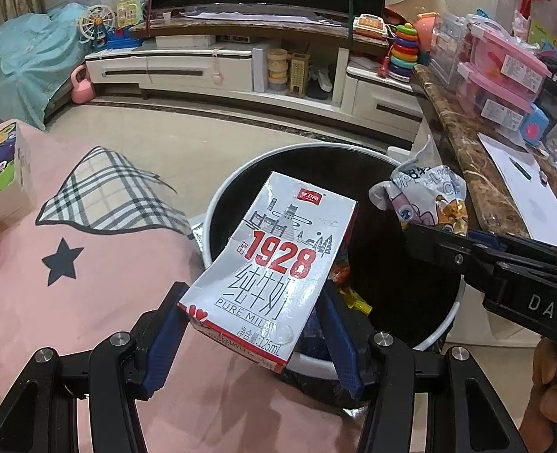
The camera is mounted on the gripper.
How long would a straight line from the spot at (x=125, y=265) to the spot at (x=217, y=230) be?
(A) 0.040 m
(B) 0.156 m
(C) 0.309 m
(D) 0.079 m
D

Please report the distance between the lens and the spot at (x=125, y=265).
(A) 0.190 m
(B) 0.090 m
A

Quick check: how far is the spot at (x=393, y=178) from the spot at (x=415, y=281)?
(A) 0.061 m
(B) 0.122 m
B

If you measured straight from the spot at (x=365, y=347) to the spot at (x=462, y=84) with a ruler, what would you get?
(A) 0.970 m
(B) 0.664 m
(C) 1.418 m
B

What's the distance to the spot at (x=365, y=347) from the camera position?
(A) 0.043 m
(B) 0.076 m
B

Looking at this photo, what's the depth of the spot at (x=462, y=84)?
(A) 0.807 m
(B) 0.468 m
B

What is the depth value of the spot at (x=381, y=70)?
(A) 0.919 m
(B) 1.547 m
A

